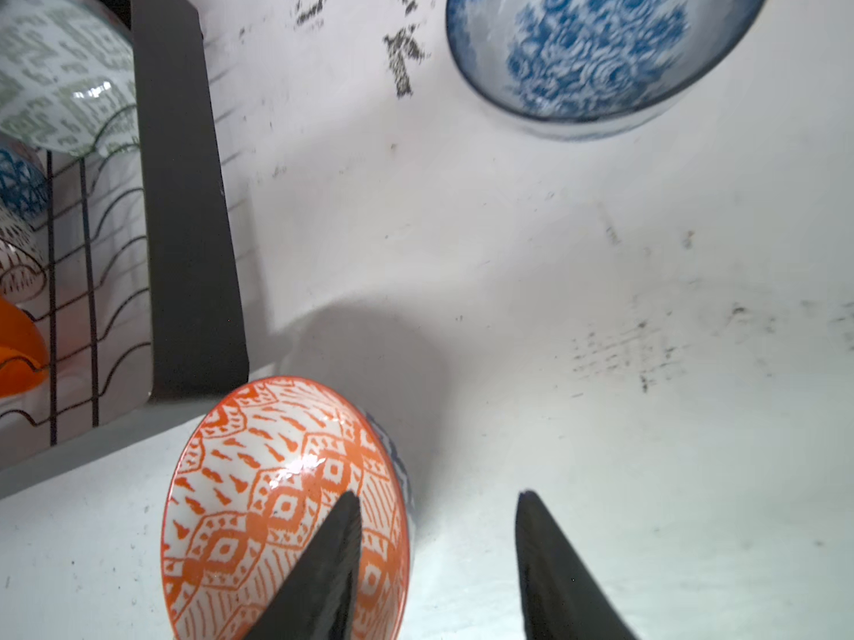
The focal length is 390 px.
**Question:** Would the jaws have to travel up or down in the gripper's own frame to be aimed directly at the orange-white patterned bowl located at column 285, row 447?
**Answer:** Down.

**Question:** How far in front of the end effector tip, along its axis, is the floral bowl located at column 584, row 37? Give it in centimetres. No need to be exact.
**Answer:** 17 centimetres.

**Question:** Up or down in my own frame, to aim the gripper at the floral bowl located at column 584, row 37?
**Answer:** Up.

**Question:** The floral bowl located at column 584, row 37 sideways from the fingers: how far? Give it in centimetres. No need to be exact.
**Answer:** 8 centimetres to the right.

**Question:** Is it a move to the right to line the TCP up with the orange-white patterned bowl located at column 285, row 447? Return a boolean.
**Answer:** False

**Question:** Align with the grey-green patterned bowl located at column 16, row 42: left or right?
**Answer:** Left.

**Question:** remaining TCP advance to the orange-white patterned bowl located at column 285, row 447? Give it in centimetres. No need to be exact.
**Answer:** 8 centimetres.

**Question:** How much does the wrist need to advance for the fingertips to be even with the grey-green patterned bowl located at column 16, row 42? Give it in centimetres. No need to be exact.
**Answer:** 25 centimetres.

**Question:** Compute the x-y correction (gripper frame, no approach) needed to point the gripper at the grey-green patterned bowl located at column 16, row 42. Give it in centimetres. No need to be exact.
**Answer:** 28 centimetres to the left, then 11 centimetres up.

